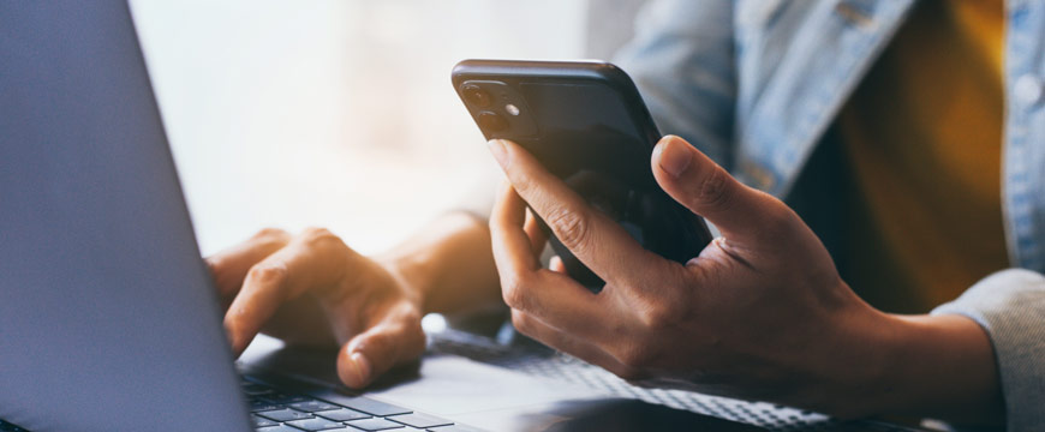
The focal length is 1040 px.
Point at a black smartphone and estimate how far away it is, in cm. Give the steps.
Location: (584, 144)
Opposite edges: (464, 60), (697, 255)
Apparent span = √((697 - 464)² + (255 - 60)²) = 304 px
True span ≈ 13.5 cm
Depth = focal length × true span / apparent span = 1040 × 13.5 / 304 = 46.2 cm
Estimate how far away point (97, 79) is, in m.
0.336
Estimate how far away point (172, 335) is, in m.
0.345
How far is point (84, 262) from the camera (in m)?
0.351
